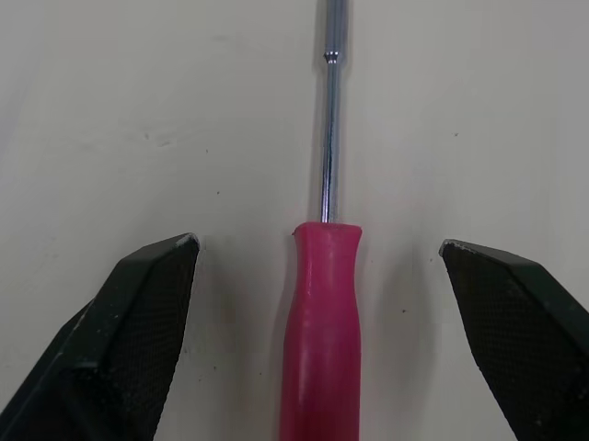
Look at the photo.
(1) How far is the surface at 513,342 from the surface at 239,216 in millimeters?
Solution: 77 mm
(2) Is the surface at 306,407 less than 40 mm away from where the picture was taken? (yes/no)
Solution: No
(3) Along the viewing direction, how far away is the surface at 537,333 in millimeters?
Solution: 64 mm
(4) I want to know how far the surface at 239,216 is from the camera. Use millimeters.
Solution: 110 mm
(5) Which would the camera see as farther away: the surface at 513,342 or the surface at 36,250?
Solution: The surface at 36,250
